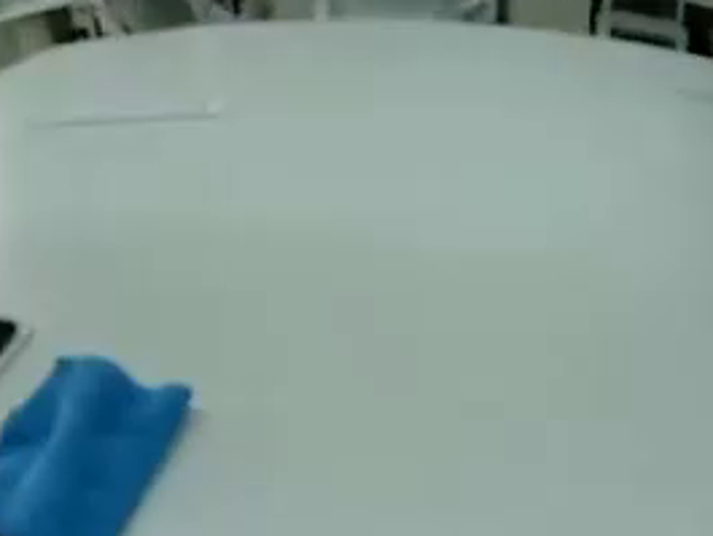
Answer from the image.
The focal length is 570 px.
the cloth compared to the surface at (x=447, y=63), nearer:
cloth
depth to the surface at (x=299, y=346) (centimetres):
29.2
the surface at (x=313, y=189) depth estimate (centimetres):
44.3
